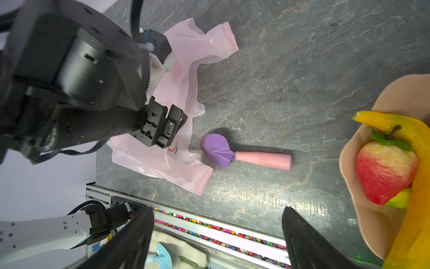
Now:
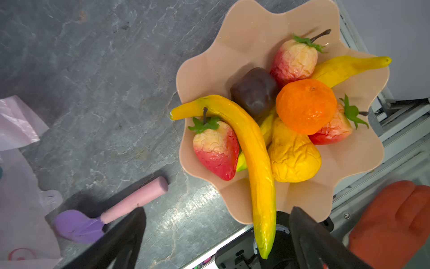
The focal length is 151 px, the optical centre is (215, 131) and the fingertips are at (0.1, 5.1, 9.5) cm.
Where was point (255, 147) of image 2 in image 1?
out of view
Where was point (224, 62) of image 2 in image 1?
out of view
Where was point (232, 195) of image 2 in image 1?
[368, 219]
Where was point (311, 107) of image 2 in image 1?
out of view
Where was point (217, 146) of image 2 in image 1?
[399, 166]
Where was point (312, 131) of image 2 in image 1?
out of view
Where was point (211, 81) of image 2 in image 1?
[414, 104]
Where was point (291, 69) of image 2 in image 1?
out of view
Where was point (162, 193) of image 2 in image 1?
[286, 168]
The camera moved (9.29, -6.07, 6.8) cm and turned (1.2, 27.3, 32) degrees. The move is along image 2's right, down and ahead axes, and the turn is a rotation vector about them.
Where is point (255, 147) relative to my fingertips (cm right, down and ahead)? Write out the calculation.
Match in image 1: out of view, so can't triangulate
Estimated depth ≈ 17.8 cm
Right of the camera = (x - centre x) · depth / focal length = (255 - 215) · 17.8 / 151 = 4.7 cm
Down from the camera = (y - centre y) · depth / focal length = (147 - 131) · 17.8 / 151 = 1.9 cm
From the fingertips = (right, down, depth) - fingertips = (4.7, 1.9, 17.8) - (0.1, 5.1, 9.5) = (4.6, -3.2, 8.3) cm
Between the fingers? no
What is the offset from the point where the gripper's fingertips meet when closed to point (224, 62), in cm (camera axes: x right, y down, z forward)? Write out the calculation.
Match in image 1: out of view, so can't triangulate
Estimated depth ≈ 20.5 cm
Right of the camera ≈ 1.2 cm
Down from the camera ≈ -8.7 cm
From the fingertips = (right, down, depth) - fingertips = (1.2, -8.7, 20.5) - (0.1, 5.1, 9.5) = (1.1, -13.8, 11.0) cm
Between the fingers? no
